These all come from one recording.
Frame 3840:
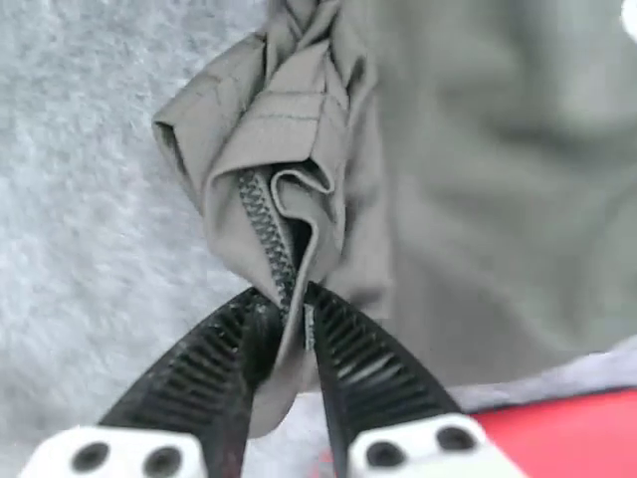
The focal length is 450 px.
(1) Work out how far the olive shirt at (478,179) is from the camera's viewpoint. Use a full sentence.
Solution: The distance from the camera to the olive shirt at (478,179) is 0.147 metres.
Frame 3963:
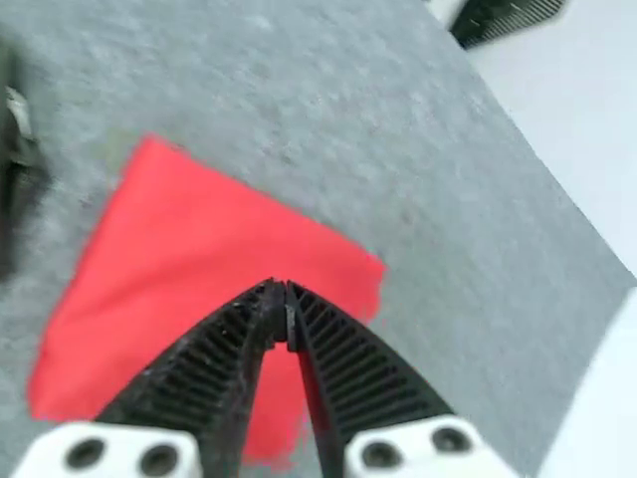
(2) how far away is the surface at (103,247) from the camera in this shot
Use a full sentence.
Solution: Measured from the camera, the surface at (103,247) is 0.239 metres away.
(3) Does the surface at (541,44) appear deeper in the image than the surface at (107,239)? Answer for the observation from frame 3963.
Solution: yes
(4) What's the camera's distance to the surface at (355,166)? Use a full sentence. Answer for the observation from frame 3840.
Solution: The distance from the camera to the surface at (355,166) is 0.142 metres.
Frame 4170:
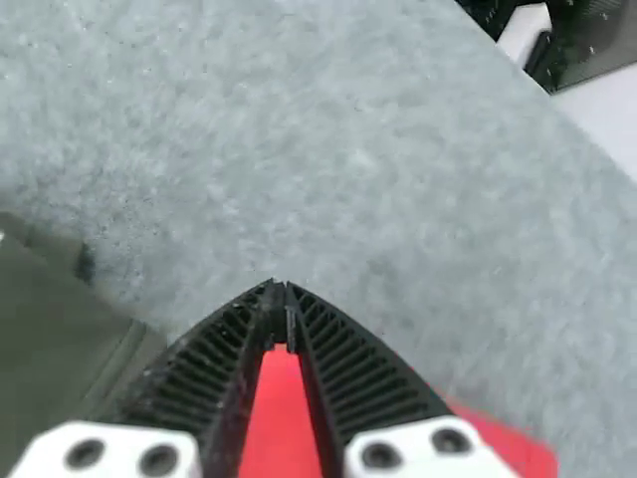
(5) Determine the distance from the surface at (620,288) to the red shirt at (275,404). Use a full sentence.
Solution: In the real scene, the surface at (620,288) and the red shirt at (275,404) are separated by 0.235 metres, point to point.
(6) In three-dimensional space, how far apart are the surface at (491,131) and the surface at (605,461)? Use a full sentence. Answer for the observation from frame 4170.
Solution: The segment joining the surface at (491,131) and the surface at (605,461) has a length of 0.215 metres.
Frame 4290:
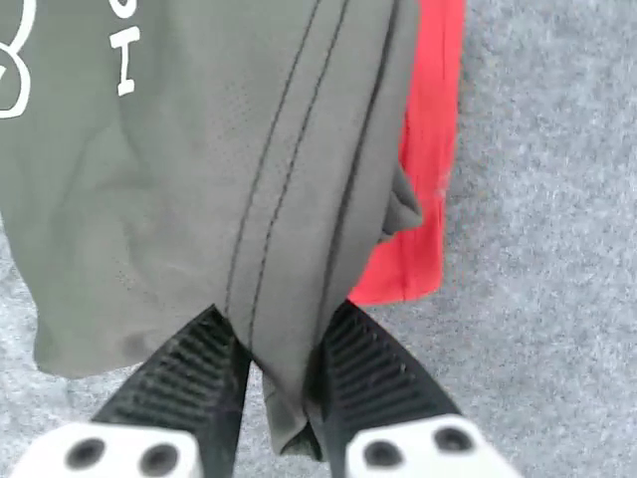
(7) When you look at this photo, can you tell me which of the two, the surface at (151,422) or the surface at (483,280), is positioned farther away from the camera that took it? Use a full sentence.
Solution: Checking the surface at (151,422) against the surface at (483,280), the farther from the camera turns out to be the surface at (483,280).
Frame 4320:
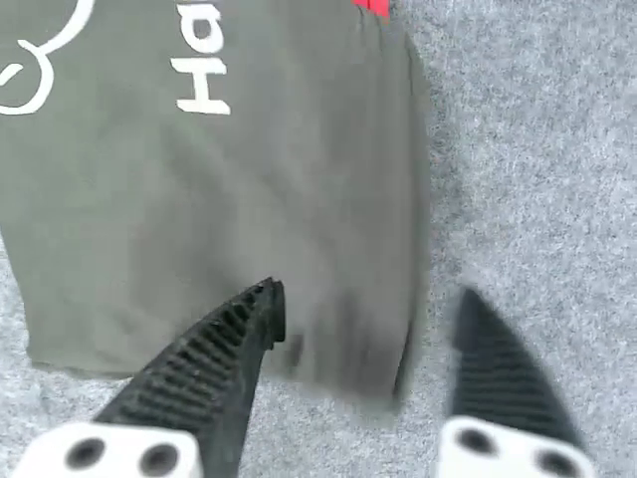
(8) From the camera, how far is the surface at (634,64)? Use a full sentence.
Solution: The camera sees the surface at (634,64) at a depth of 0.215 metres.
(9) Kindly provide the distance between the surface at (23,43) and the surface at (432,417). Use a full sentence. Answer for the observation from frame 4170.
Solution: The distance separating the surface at (23,43) and the surface at (432,417) is roughly 0.203 metres.
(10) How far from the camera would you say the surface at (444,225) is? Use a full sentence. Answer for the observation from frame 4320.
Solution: From the lens, the surface at (444,225) is about 0.227 metres away.
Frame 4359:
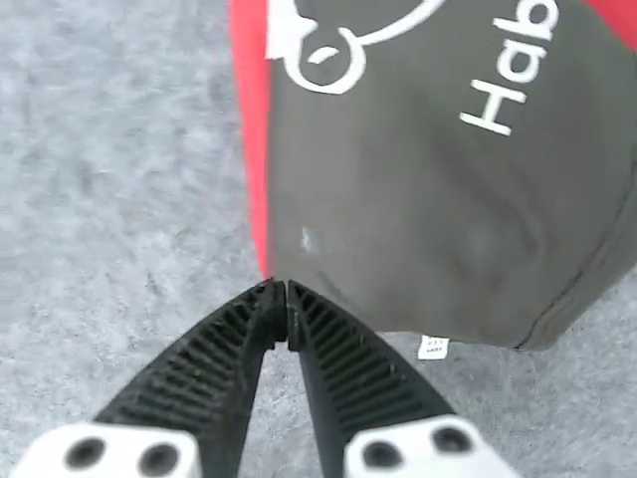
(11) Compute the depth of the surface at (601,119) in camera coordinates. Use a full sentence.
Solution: The surface at (601,119) appears at a camera distance of 0.172 metres.
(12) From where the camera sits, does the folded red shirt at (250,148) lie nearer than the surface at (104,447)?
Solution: no
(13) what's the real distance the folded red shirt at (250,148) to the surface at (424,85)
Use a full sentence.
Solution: The distance from the folded red shirt at (250,148) to the surface at (424,85) is 0.082 metres.
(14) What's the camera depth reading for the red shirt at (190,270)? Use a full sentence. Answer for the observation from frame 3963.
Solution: Along the camera's viewing axis, the red shirt at (190,270) is 0.251 metres out.
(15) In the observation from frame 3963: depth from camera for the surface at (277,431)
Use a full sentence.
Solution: From the lens, the surface at (277,431) is about 0.303 metres away.
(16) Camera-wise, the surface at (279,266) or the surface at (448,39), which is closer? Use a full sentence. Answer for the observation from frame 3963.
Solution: Measured from the camera, the closer of the surface at (279,266) and the surface at (448,39) is the surface at (279,266).
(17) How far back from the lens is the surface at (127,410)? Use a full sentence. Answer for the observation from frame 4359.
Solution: Seen from the camera, the surface at (127,410) lies at a depth of 0.084 metres.
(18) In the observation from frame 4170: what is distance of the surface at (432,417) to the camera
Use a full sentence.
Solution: The surface at (432,417) lies at roughly 0.083 metres from the camera.
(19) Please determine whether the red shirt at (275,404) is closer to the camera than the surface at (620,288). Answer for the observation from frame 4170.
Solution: yes
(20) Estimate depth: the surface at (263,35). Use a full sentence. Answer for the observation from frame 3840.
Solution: The estimated depth of the surface at (263,35) from the camera is 0.128 metres.
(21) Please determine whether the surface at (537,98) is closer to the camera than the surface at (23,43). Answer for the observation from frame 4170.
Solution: no
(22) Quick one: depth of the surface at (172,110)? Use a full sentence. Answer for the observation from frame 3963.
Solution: The surface at (172,110) has a depth from the camera of 0.265 metres.
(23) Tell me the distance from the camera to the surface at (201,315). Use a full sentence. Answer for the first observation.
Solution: The distance between the camera and the surface at (201,315) comes out to 0.175 metres.
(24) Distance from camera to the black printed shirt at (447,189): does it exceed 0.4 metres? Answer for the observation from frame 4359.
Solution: no
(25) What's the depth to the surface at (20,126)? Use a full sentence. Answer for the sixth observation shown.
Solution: The distance between the lens and the surface at (20,126) is 0.220 metres.
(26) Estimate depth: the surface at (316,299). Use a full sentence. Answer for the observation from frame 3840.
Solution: The camera is separated from the surface at (316,299) by 0.123 metres.
